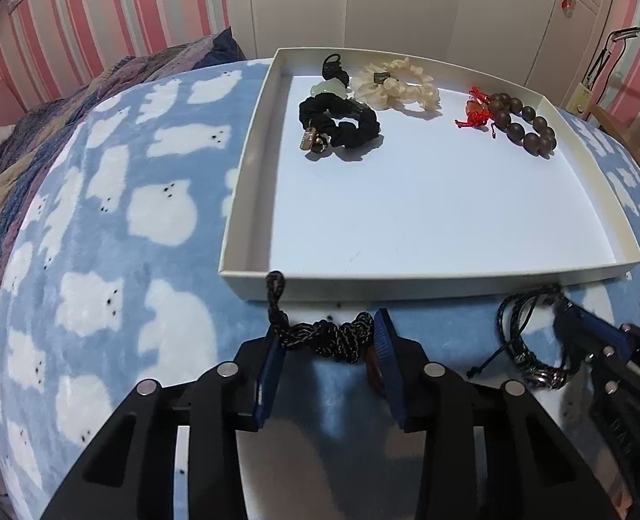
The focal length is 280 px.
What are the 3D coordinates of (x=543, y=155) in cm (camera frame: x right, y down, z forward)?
(23.2, -10.7, 20.3)

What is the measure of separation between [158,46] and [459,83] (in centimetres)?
174.6

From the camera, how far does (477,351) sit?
126mm

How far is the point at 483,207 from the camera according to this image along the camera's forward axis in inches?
6.63

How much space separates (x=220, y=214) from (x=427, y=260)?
126mm

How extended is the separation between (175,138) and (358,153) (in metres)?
0.152

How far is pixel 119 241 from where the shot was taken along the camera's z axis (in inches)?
5.93

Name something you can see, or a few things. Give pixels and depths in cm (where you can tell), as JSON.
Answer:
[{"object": "white tray", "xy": [419, 283], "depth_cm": 11.1}, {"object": "blanket", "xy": [106, 242], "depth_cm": 15.0}, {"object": "twisted black cord necklace", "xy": [326, 338]}]

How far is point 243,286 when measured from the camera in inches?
4.58

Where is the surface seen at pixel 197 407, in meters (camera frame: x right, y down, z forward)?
(-0.032, 0.038, 0.060)

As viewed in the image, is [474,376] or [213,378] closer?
[213,378]

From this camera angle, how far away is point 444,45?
2.355 ft

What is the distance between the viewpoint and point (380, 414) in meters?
0.114

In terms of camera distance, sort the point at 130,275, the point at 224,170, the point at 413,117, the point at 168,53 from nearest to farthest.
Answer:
1. the point at 130,275
2. the point at 224,170
3. the point at 413,117
4. the point at 168,53

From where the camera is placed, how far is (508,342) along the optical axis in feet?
0.406

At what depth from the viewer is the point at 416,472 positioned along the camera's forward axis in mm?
99

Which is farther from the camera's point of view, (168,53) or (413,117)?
(168,53)

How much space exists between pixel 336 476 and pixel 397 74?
0.306 metres
